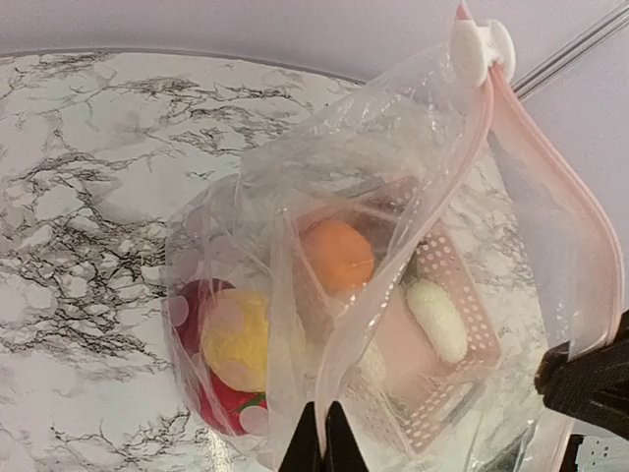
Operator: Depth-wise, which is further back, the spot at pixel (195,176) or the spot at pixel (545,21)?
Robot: spot at pixel (545,21)
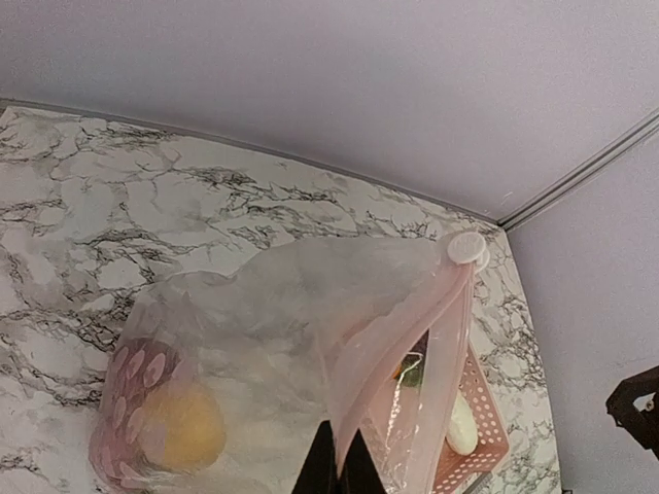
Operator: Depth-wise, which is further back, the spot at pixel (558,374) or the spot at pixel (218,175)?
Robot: spot at pixel (558,374)
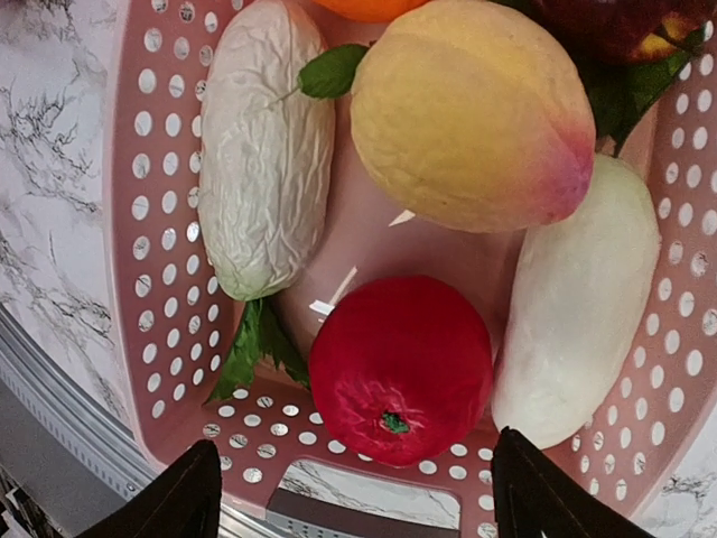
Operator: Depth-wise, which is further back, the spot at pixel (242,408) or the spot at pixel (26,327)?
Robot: spot at pixel (26,327)
